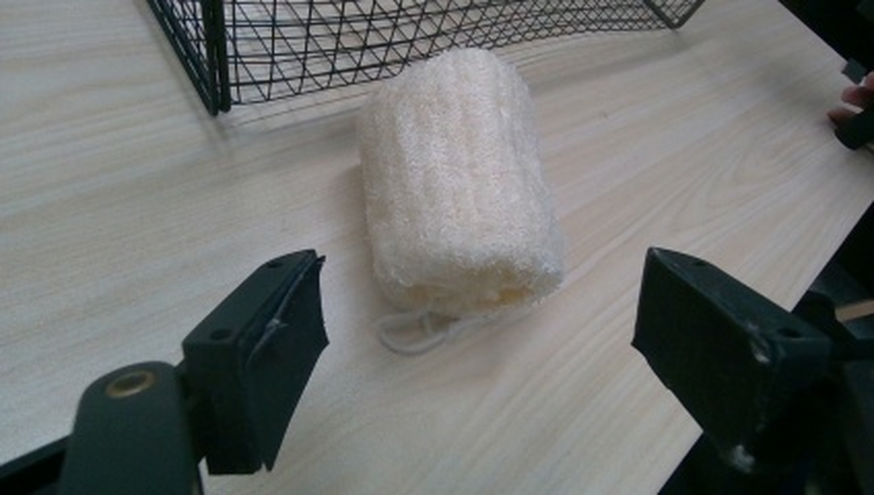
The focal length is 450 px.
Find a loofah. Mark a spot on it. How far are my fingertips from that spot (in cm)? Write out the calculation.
Where the fingertips would meet: pixel (475, 277), depth ≈ 11.4 cm
Loofah: pixel (460, 186), depth ≈ 13.0 cm
Ahead = object depth - fingertip depth = 13.0 - 11.4 = 1.6 cm
Right of the fingertips ≈ -0.3 cm
Down from the fingertips ≈ -2.5 cm
Straight-line distance = √(ahead² + right² + down²) = √(1.6² + (-0.3)² + (-2.5)²) = 3.0 cm
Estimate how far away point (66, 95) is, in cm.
16.4
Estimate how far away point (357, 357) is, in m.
0.155
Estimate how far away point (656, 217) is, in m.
0.244
